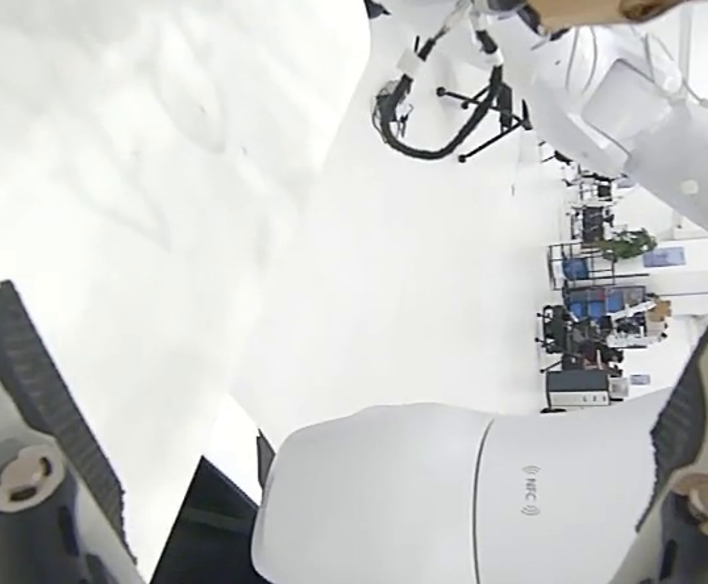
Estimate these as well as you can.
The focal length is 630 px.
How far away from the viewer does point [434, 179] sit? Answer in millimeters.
roughly 3853 mm
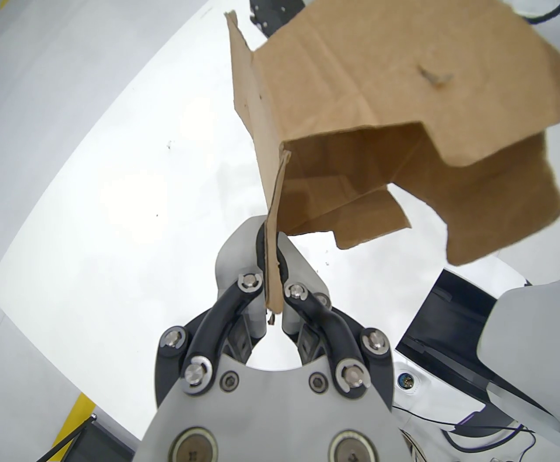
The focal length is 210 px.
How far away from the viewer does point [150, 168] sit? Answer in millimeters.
roughly 326 mm
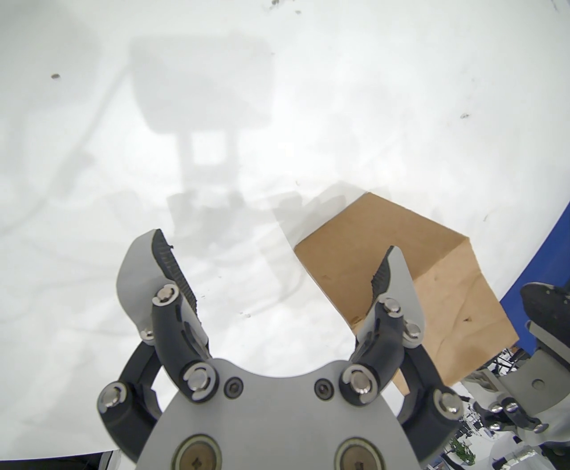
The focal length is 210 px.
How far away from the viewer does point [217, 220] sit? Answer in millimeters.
roughly 147 mm
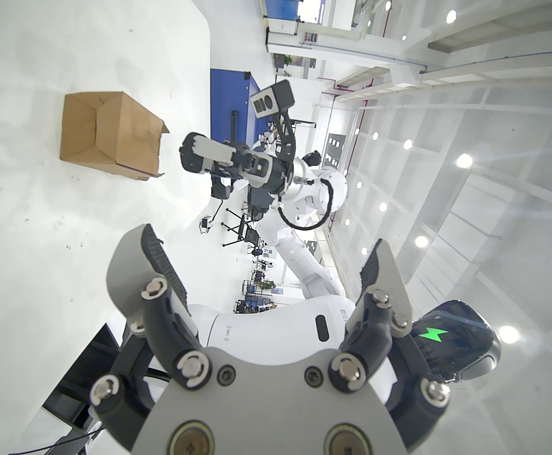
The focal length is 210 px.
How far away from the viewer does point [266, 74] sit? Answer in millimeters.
roughly 5919 mm
